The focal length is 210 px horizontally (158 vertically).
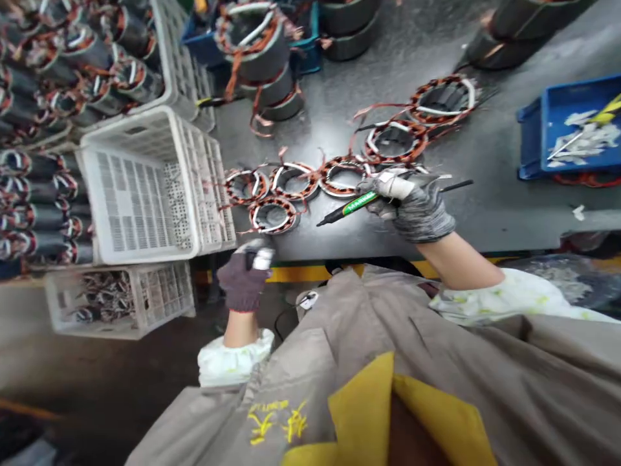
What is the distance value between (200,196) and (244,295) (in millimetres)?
483

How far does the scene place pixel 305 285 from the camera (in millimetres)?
1250

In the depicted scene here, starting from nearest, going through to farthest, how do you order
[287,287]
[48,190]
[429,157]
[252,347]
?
[252,347], [429,157], [48,190], [287,287]

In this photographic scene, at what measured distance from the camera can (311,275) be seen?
1251 millimetres

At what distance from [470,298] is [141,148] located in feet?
3.828

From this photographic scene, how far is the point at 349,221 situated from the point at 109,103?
34.08 inches

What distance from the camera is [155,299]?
876 millimetres

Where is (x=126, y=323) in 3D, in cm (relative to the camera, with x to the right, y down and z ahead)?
(-93.2, 60.5, 92.5)

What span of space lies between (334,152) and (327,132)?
0.221 ft

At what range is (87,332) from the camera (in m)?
0.842

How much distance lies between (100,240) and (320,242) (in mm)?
783

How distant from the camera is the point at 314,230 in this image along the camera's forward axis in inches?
21.43

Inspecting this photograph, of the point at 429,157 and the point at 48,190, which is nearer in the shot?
the point at 429,157

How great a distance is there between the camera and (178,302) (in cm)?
98.8

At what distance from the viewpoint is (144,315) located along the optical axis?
810 mm

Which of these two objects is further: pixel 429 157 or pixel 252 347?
pixel 429 157

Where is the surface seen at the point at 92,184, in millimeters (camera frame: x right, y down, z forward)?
(-780, -229, 639)

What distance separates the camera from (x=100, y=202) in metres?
0.650

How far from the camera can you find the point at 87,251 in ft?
2.136

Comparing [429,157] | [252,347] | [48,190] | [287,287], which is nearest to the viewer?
[252,347]

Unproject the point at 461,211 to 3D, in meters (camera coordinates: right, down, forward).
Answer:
(0.334, -0.064, 0.509)

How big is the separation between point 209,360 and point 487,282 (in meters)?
0.412

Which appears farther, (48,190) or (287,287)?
(287,287)
